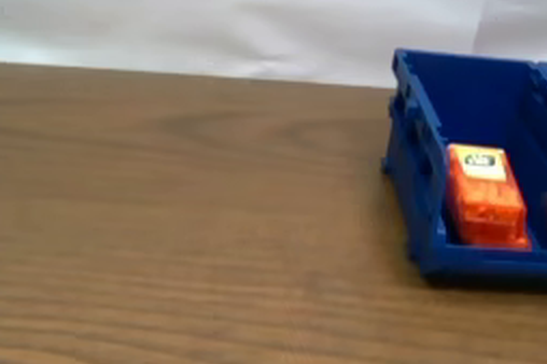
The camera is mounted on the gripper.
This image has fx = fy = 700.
From where the picture was taken, the blue box at (457, 89) is about 48.5 centimetres away.
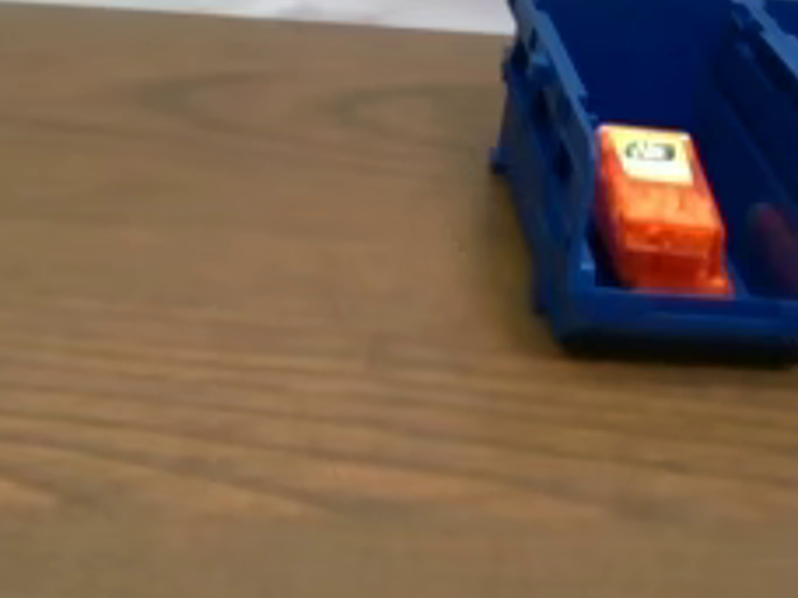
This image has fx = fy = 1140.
From where the picture was taken, the orange box is about 39.2 centimetres away.
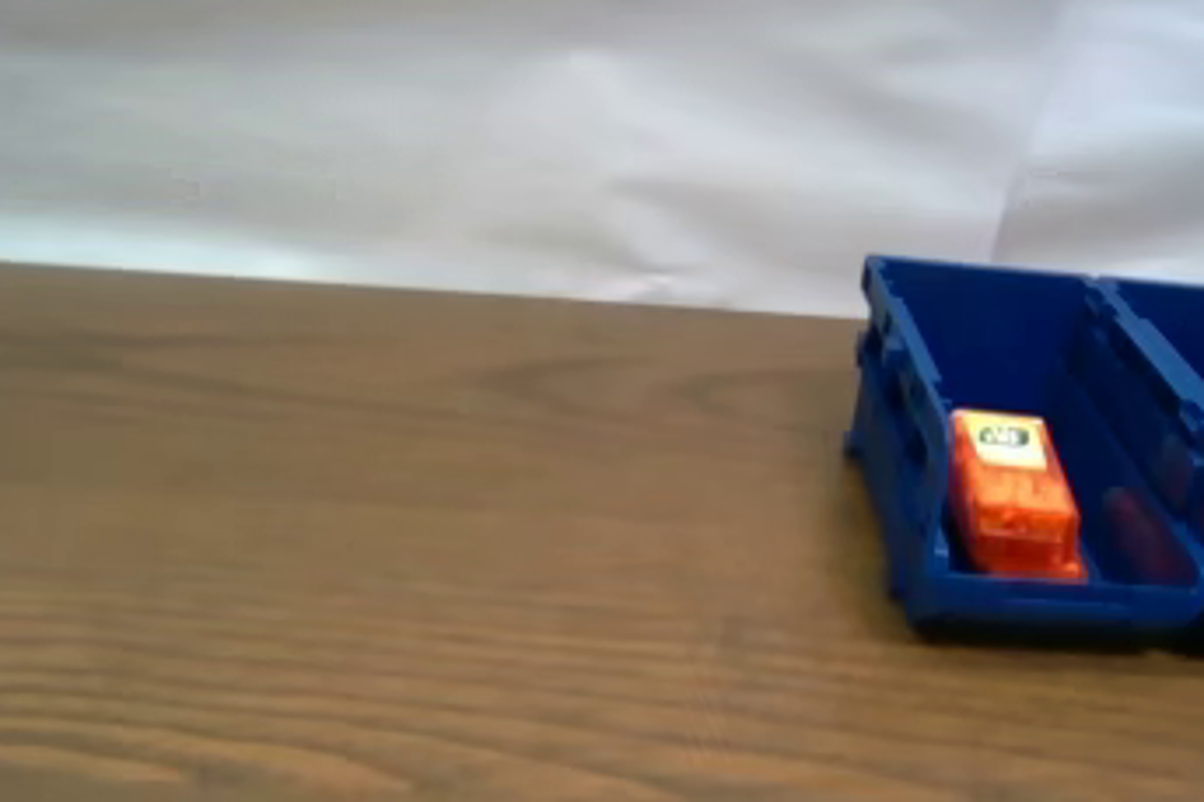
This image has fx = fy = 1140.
From where the picture was taken, the orange box is about 39.7 centimetres away.
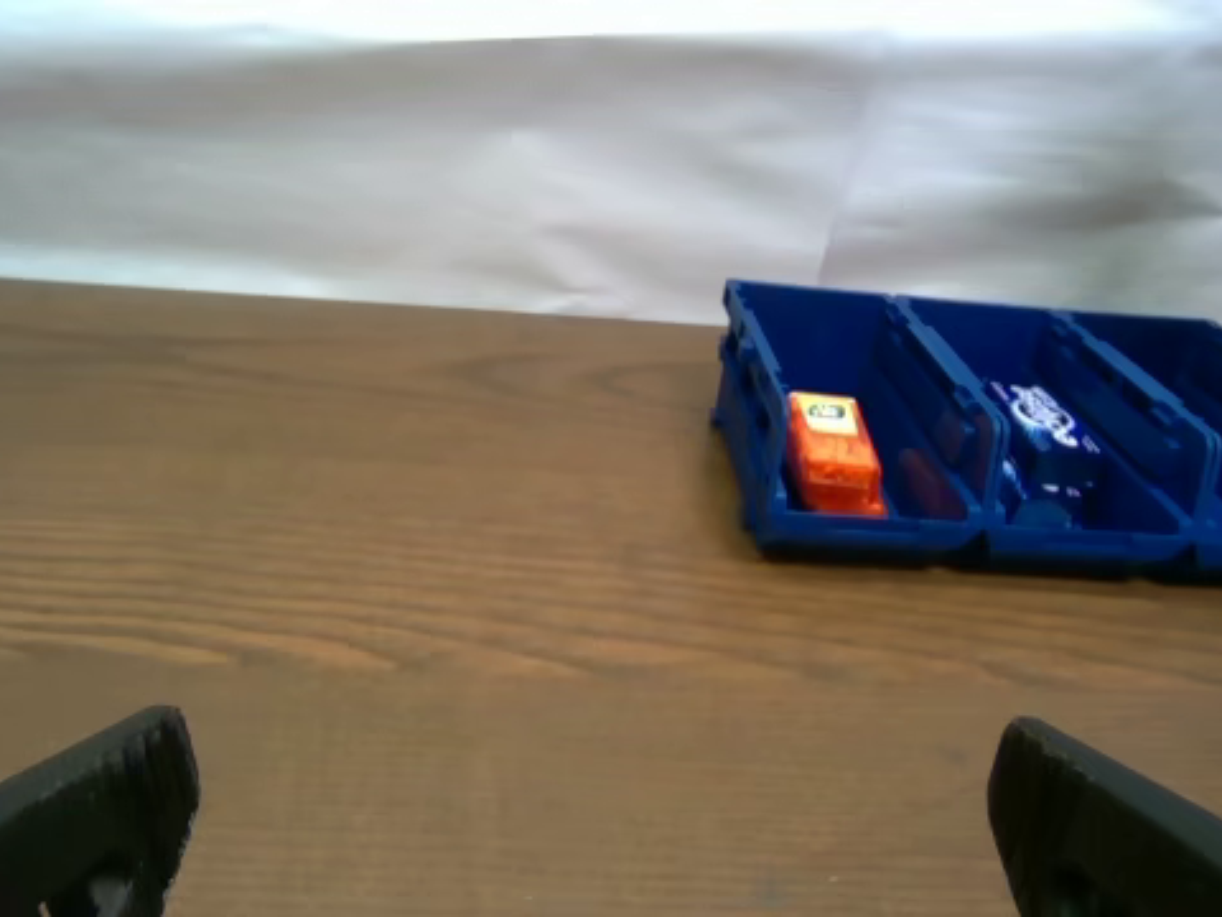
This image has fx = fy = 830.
From where the picture was taken, the orange box is about 39.3 centimetres away.
